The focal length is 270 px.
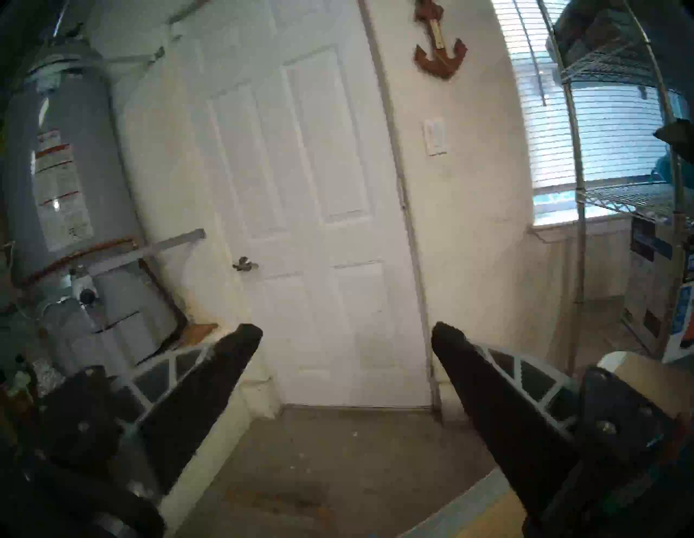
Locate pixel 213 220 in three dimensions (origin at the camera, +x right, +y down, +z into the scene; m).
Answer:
(-0.597, -0.214, 1.148)

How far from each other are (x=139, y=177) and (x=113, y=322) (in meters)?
0.719

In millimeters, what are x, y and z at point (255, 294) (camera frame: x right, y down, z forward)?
(-435, 130, 1245)

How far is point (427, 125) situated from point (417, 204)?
256mm

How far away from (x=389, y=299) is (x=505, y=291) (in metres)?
0.432

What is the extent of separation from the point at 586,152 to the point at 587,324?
0.619 m

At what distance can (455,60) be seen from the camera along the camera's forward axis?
0.713m

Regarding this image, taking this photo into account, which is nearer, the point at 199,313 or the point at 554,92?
the point at 554,92

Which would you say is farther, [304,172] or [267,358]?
[267,358]

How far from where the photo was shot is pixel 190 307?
1320mm

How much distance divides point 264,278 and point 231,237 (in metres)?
0.241

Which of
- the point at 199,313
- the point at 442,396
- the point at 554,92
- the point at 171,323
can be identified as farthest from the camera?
the point at 199,313

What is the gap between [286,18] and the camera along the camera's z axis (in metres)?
0.824

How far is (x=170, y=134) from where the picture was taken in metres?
1.061

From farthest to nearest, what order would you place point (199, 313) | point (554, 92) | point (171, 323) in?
1. point (199, 313)
2. point (171, 323)
3. point (554, 92)

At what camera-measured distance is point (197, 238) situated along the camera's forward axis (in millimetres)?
1145

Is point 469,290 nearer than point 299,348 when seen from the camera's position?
Yes

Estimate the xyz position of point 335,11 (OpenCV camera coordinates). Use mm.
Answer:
(-40, -898, 779)

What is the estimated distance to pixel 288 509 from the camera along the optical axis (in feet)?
2.899

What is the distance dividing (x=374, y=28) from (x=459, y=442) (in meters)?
1.601

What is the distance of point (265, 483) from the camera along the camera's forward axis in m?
1.008

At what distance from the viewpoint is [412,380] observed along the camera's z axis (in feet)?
3.878

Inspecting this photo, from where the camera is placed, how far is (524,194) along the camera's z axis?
2.627 feet
